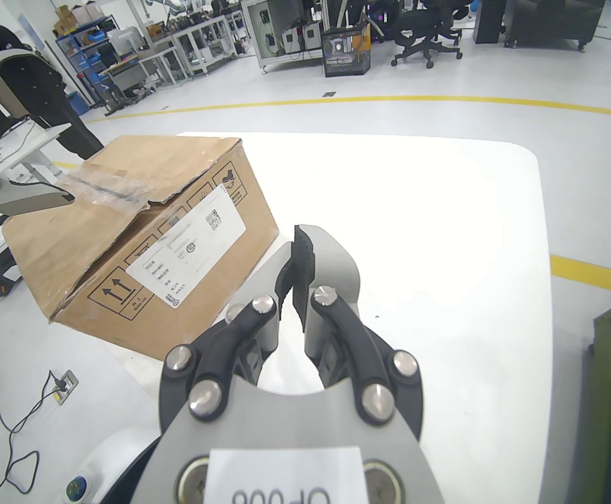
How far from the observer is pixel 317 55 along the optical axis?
8.986ft

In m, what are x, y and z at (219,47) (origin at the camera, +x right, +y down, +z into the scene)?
(-1.478, -3.691, 4.128)

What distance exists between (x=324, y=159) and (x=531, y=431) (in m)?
0.49

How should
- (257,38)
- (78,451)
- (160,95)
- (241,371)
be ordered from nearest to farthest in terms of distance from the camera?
(241,371) < (78,451) < (257,38) < (160,95)

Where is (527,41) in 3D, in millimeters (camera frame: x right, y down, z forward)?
(2416, -2117, 2052)

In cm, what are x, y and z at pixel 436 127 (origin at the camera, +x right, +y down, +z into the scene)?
(94.5, -78.8, 150.9)

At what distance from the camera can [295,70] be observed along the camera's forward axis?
114.60 inches

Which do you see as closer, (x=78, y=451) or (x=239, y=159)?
(x=239, y=159)

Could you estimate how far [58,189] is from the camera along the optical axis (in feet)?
0.49

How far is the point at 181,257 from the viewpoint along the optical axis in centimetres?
23.3

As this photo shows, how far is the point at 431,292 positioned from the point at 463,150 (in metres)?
0.30

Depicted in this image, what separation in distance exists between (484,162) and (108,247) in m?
0.52

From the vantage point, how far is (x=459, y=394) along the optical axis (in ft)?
0.65

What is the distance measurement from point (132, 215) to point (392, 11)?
165.31 inches

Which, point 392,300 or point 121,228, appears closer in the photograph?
point 121,228

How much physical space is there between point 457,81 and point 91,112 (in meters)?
6.36

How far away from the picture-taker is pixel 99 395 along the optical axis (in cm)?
88.6

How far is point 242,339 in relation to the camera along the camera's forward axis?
73 mm

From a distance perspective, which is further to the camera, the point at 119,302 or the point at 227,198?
the point at 227,198

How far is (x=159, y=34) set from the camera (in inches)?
156.12

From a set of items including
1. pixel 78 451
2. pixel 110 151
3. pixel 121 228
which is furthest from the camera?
pixel 78 451

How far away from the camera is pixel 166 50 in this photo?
375.1cm

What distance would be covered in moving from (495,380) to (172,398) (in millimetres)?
271
